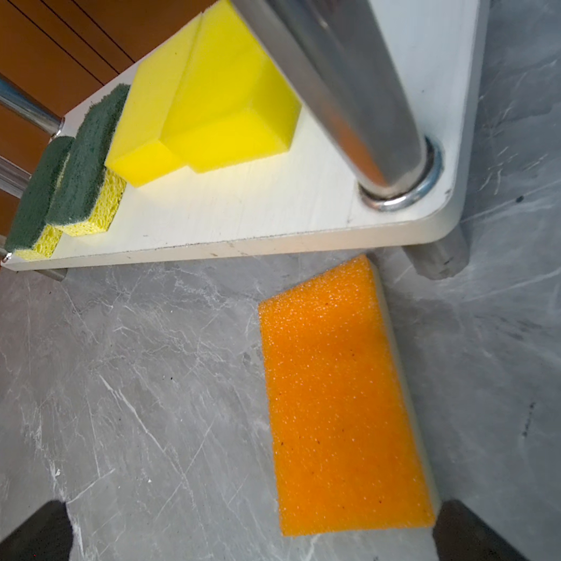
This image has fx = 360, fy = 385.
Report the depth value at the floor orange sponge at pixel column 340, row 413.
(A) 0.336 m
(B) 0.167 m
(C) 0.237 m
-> B
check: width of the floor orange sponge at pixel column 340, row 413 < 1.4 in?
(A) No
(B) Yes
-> A
